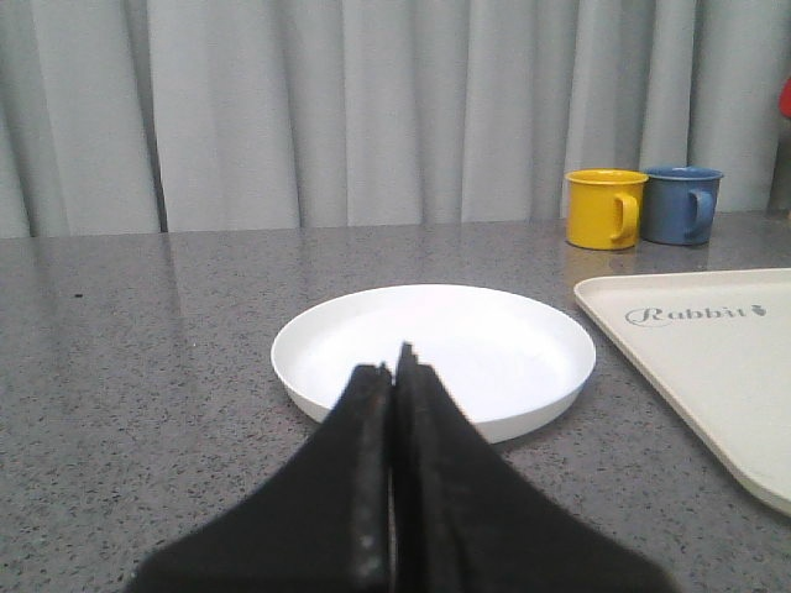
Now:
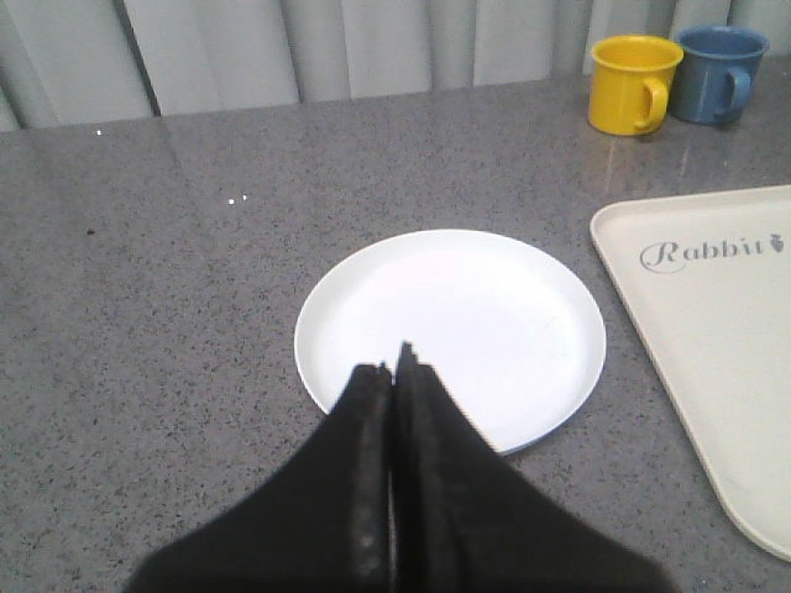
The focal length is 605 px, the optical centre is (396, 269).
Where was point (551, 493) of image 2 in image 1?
[545, 478]
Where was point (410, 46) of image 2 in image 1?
[405, 182]
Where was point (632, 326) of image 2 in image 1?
[623, 362]
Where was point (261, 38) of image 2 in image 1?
[272, 166]
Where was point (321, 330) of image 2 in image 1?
[301, 352]
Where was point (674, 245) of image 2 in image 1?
[658, 310]
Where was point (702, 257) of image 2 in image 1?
[687, 318]
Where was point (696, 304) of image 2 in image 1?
[686, 345]
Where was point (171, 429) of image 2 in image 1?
[123, 426]
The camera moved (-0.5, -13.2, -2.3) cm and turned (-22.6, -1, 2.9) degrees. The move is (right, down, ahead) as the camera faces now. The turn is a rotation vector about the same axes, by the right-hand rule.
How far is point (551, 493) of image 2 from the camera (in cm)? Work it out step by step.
Same point in image 1: (545, 478)
Lens distortion: small
Without the rotation = (545, 478) rotated by (22.6, 1, -2.9) degrees = (552, 224)
Shift in y = 224 − 493 = -269 px
Pixels from centre = 224 − 269 = -45 px
Depth = (focal length × move down − pixels from centre × move ahead) ÷ shift = (605 × (-13.2) − (-45) × (-2.3)) ÷ (-269) = (-7986 − 103.5) ÷ (-269) = -8089.5 ÷ (-269) = 30.1 cm
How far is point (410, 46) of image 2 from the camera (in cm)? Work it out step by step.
Same point in image 1: (405, 182)
Lens distortion: small
Without the rotation = (405, 182) rotated by (22.6, 1, -2.9) degrees = (406, -92)
Shift in y = -92 − 46 = -138 px
Pixels from centre = -92 − 269 = -361 px
Depth = (focal length × move down − pixels from centre × move ahead) ÷ shift = (605 × (-13.2) − (-361) × (-2.3)) ÷ (-138) = (-7986 − 830.3) ÷ (-138) = -8816.3 ÷ (-138) = 63.9 cm
